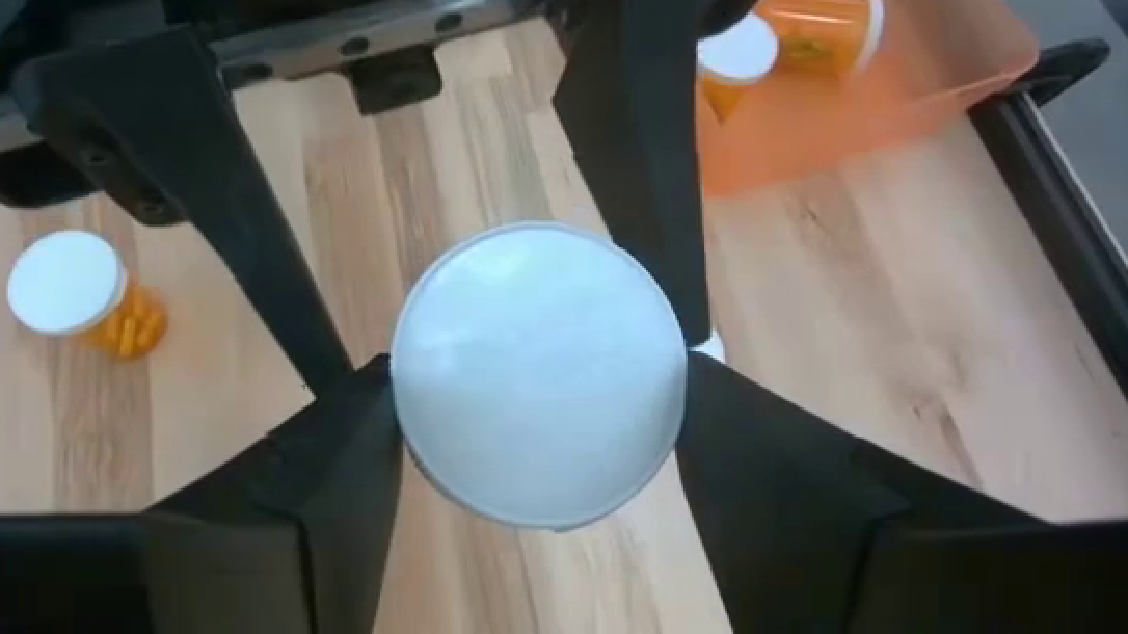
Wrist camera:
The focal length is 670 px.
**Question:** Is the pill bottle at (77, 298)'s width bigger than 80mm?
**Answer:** no

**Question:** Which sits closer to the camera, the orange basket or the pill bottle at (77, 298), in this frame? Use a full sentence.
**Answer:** Of the two, the orange basket and the pill bottle at (77, 298), the one nearest the camera is the pill bottle.

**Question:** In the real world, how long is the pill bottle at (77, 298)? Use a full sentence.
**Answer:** End to end, the pill bottle at (77, 298) spans about 70mm.

